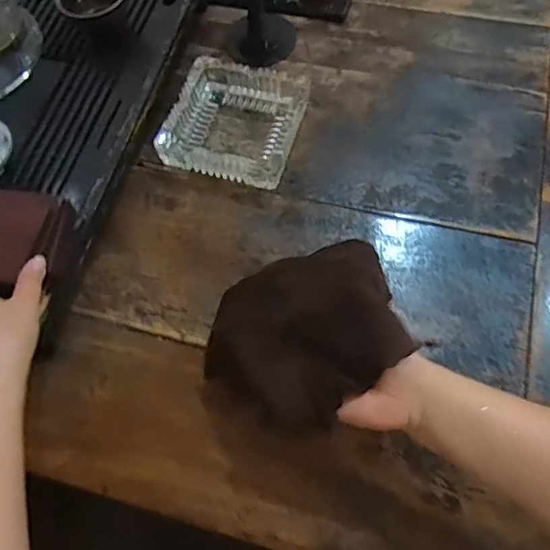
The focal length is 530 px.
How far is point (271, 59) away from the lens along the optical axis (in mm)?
716

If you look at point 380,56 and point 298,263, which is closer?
point 298,263

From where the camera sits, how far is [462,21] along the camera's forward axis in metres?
0.715

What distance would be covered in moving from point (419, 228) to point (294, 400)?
0.269 meters

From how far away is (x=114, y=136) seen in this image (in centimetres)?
62.1

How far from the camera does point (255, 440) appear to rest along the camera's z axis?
49.1 centimetres

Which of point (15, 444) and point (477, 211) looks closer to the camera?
point (15, 444)

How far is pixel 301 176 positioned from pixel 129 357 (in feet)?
0.929

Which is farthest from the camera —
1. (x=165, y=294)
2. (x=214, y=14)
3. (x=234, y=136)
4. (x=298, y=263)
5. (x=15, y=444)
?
(x=214, y=14)

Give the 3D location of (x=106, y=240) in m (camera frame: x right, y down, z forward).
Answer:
(-0.196, -0.040, 0.615)

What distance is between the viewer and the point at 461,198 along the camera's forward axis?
0.598 m

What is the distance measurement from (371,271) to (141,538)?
591 mm

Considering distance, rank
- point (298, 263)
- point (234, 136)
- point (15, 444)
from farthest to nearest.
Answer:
point (234, 136) → point (298, 263) → point (15, 444)

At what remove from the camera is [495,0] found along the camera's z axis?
0.724 m

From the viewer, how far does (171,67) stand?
678 millimetres

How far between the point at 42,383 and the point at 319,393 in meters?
0.300

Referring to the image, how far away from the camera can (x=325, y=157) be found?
0.632 m

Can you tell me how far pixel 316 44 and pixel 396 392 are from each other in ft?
1.699

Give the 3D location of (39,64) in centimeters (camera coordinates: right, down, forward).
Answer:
(-30.2, -27.0, 67.5)

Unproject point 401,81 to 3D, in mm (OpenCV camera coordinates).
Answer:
(161, -246, 672)

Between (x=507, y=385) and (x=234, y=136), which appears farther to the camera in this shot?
(x=234, y=136)

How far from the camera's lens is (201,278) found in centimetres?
58.0

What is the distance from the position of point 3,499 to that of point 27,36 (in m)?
0.617
